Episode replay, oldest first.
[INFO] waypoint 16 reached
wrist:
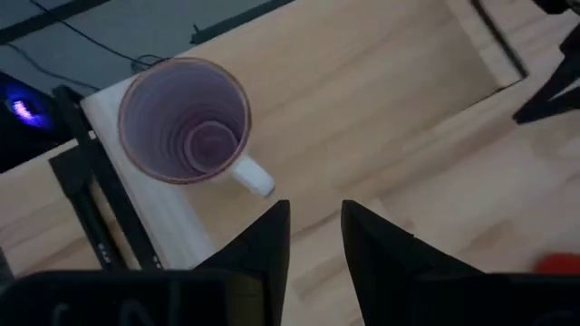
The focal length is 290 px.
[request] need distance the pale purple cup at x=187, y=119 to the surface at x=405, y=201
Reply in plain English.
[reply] Looks like 338 mm.
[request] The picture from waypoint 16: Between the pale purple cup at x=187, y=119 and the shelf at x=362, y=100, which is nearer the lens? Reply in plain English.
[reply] That's the pale purple cup.
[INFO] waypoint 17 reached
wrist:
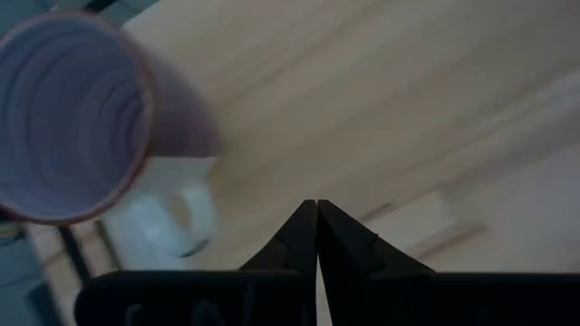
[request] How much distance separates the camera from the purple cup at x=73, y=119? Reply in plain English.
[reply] About 155 mm from the camera.
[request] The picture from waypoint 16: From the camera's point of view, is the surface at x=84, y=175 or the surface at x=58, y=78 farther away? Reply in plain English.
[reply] The surface at x=58, y=78 sits farther back.
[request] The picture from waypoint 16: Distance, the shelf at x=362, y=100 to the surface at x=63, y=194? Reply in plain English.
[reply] approx 430 mm
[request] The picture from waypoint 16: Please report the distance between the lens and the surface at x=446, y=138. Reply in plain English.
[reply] About 461 mm from the camera.
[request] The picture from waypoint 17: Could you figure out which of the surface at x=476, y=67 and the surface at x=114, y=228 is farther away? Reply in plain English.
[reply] The surface at x=476, y=67 is farther.
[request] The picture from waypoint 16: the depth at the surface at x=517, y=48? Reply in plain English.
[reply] Looks like 492 mm.
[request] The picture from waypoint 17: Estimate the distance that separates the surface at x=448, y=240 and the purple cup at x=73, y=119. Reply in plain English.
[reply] Close to 349 mm.
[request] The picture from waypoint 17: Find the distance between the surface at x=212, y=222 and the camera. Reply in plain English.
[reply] 209 mm, roughly.
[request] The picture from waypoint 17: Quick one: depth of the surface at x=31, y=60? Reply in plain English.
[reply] 128 mm.
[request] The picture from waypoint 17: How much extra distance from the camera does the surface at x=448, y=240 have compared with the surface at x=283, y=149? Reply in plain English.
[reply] Estimated 115 mm.
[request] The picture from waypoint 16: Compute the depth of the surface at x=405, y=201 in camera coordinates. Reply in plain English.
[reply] The depth is 443 mm.
